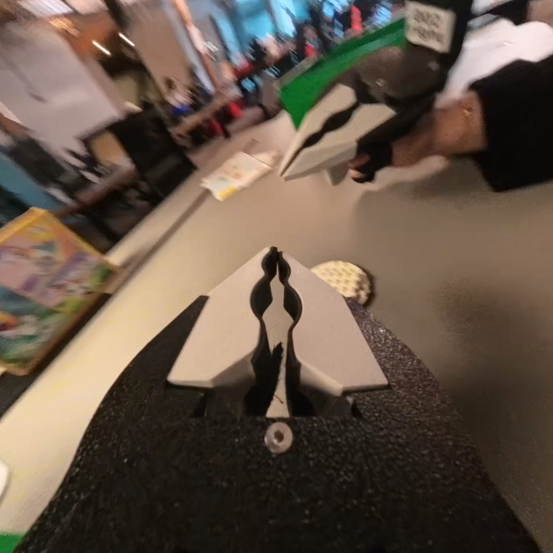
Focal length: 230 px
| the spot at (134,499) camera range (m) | 0.041 |
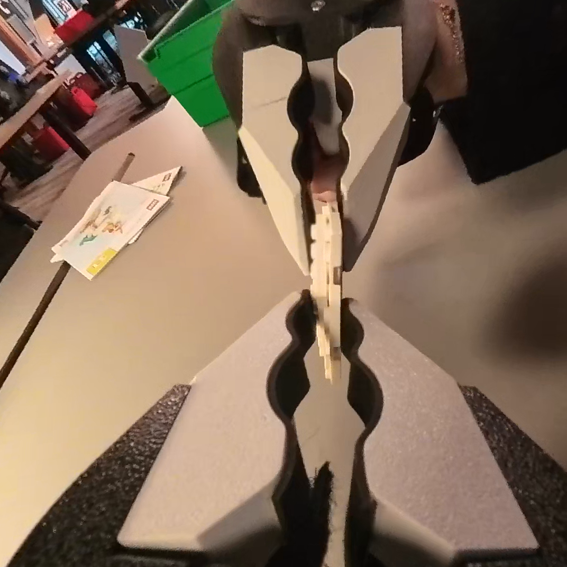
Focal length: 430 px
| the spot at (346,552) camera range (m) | 0.156 |
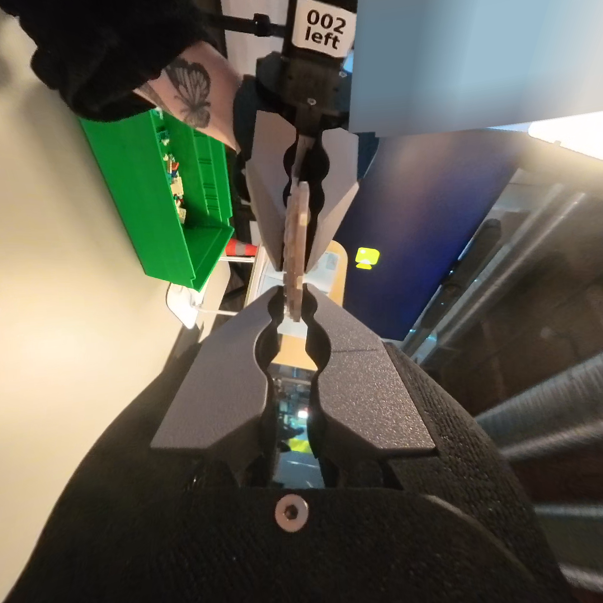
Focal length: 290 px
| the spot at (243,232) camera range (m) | 2.126 |
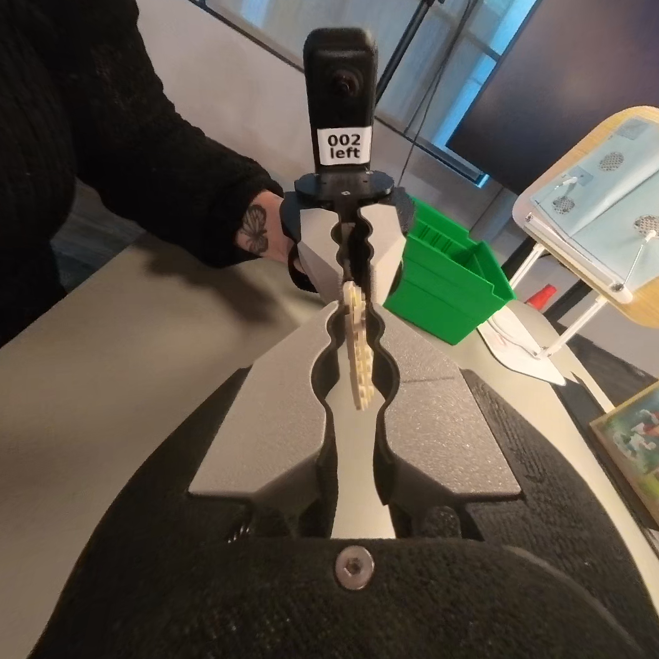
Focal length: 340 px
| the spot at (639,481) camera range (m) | 0.381 |
